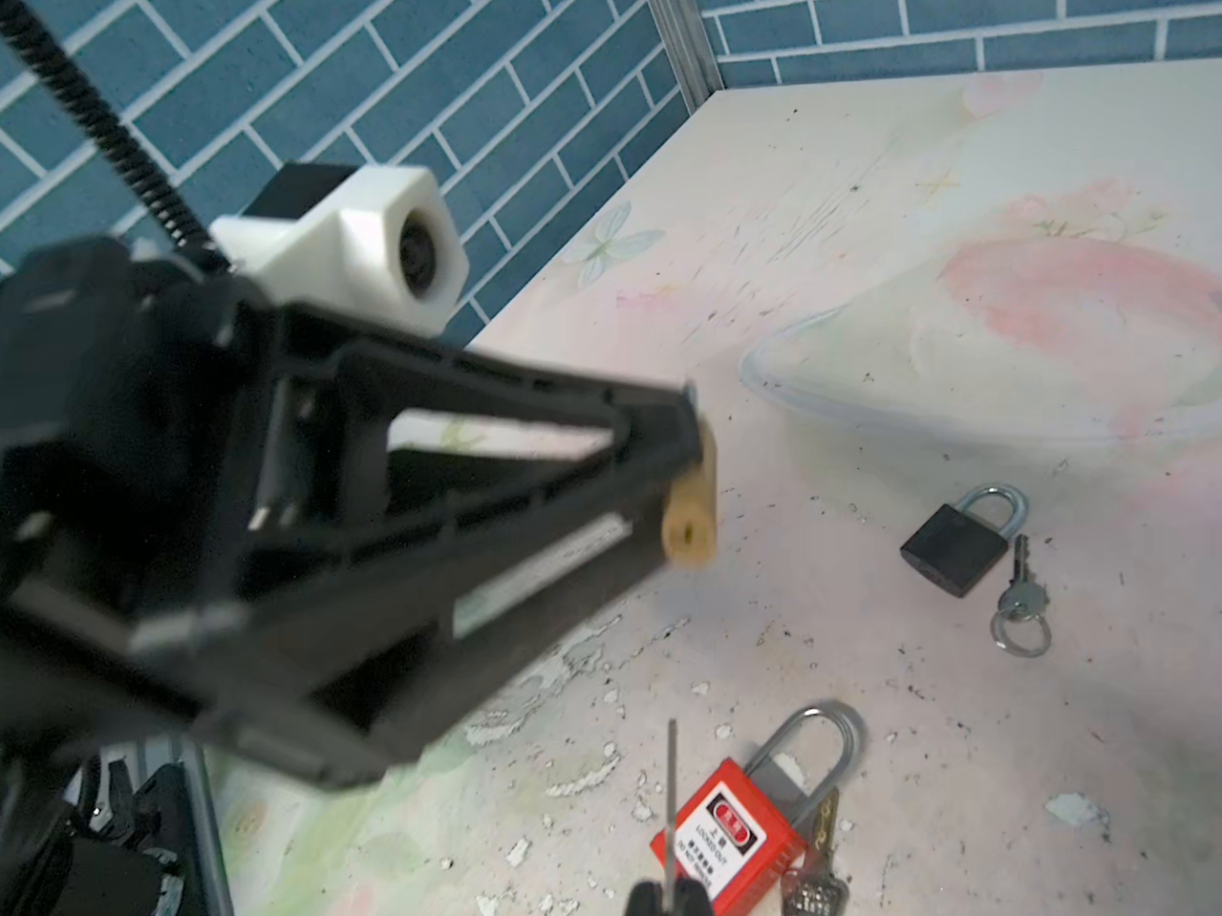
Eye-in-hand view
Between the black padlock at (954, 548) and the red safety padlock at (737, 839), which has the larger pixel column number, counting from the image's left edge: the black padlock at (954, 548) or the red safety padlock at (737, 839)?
The black padlock.

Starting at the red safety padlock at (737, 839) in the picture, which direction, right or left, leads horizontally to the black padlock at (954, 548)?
Right.

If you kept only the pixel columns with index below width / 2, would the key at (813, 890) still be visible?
No.

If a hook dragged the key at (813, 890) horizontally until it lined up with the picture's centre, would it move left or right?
Left.

